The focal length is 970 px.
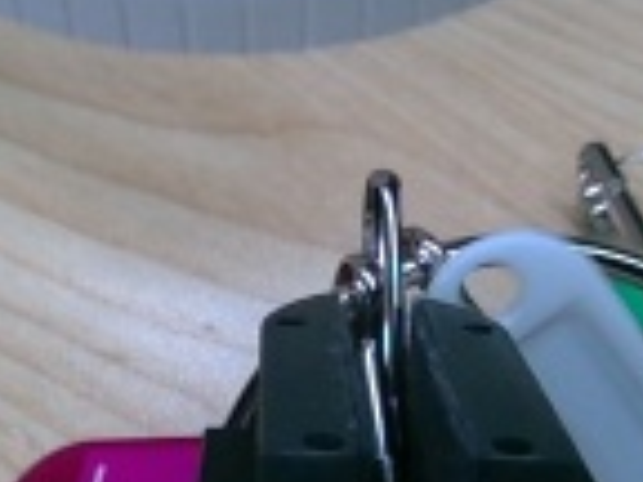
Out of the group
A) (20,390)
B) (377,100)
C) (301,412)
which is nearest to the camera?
(301,412)

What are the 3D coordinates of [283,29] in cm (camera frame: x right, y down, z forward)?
(-0.7, -3.5, 16.9)

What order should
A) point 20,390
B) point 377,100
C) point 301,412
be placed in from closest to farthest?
point 301,412 < point 20,390 < point 377,100

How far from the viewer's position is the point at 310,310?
11.4cm

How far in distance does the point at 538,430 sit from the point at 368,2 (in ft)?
0.349

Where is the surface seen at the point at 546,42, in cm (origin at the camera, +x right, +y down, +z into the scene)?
(3.9, -3.4, 17.5)

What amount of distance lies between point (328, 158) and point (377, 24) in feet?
0.096

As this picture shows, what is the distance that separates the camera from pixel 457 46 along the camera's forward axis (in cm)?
17.4

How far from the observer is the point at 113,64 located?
170 millimetres

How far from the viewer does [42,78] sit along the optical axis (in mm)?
167

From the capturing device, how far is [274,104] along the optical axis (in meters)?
0.165

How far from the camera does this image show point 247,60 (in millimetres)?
171

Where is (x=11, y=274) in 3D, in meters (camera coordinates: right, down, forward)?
(-0.046, 0.005, 0.143)

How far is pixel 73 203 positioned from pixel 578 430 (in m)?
0.090

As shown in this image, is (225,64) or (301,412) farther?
(225,64)

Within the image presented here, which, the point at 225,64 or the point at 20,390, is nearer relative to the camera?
the point at 20,390

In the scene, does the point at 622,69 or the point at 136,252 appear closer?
the point at 136,252

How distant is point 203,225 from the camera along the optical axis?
0.150 meters

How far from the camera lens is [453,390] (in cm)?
8.6

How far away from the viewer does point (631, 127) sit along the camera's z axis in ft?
0.538

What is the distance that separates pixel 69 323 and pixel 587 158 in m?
0.083

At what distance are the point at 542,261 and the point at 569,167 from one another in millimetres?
68

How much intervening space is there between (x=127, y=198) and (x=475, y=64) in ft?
0.211
